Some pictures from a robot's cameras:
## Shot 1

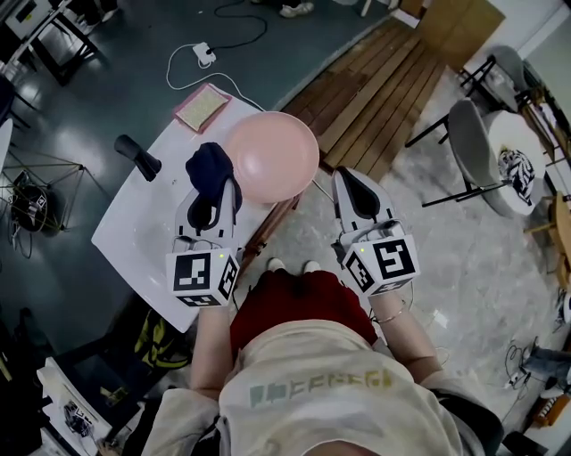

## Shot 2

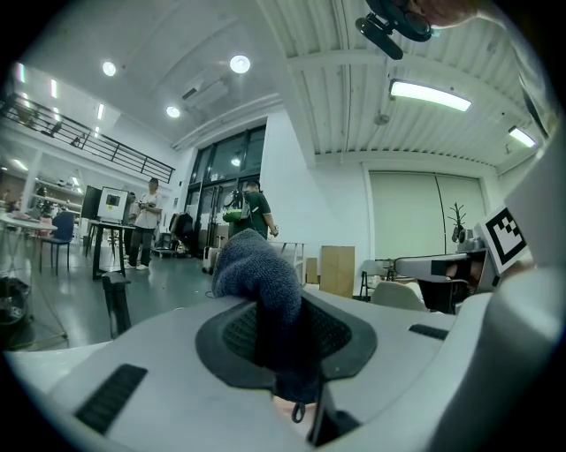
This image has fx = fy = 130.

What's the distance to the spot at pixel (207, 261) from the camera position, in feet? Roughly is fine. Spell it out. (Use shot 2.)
Eight feet

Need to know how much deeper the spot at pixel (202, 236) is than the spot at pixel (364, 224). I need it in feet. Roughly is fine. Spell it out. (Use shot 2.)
Five feet

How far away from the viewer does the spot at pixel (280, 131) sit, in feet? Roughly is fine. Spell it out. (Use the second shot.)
Eleven feet

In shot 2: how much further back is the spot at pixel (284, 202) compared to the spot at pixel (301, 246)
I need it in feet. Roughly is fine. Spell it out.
Two feet

